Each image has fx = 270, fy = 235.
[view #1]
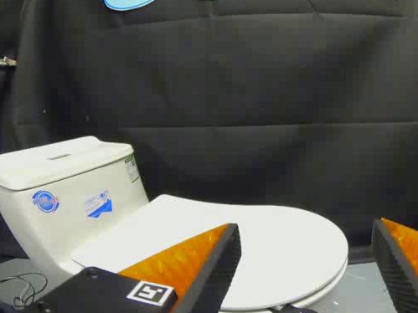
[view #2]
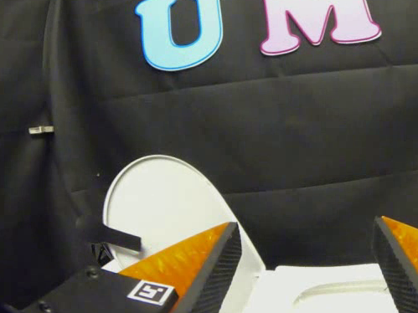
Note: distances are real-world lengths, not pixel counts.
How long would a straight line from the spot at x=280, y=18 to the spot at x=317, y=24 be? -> 4.4 inches
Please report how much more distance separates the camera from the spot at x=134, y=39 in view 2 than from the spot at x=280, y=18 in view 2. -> 7.0 inches
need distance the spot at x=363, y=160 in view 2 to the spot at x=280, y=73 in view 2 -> 15.1 inches
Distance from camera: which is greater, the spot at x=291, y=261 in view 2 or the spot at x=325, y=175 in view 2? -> The spot at x=291, y=261 in view 2
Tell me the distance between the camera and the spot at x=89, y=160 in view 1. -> 18.7 inches
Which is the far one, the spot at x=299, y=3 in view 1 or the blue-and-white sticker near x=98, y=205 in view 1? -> The spot at x=299, y=3 in view 1
